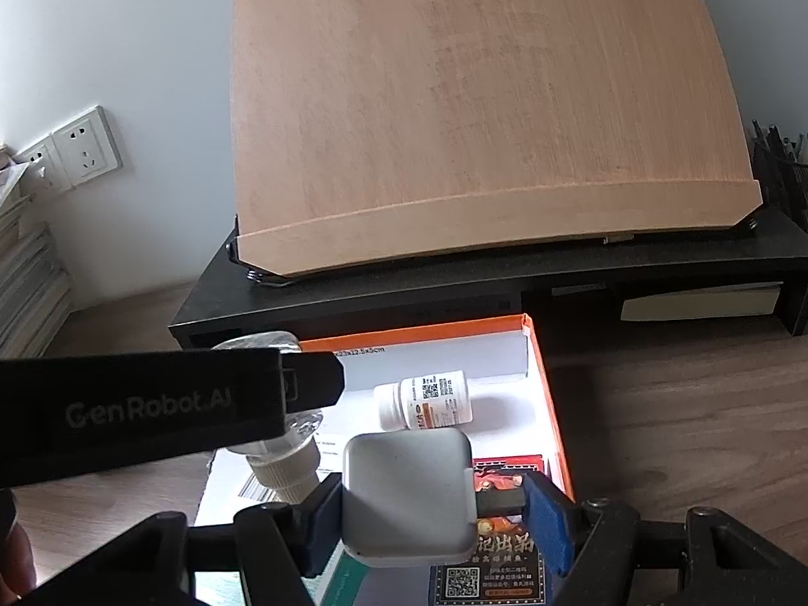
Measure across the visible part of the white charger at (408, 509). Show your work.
True span ≈ 3.8 cm
Opposite edges: (404, 430), (411, 566)
Span in pixels = √((411 − 404)² + (566 − 430)²) = 136 px
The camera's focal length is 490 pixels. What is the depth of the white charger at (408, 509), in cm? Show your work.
Depth = focal length × true span / span in pixels = 490 × 3.8 / 136 = 13.7 cm
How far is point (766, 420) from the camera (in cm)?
25.9
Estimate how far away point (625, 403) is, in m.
0.29
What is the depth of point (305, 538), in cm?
9.4
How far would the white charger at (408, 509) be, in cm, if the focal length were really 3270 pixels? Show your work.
Depth = focal length × true span / span in pixels = 3270 × 3.8 / 136 = 91.4 cm
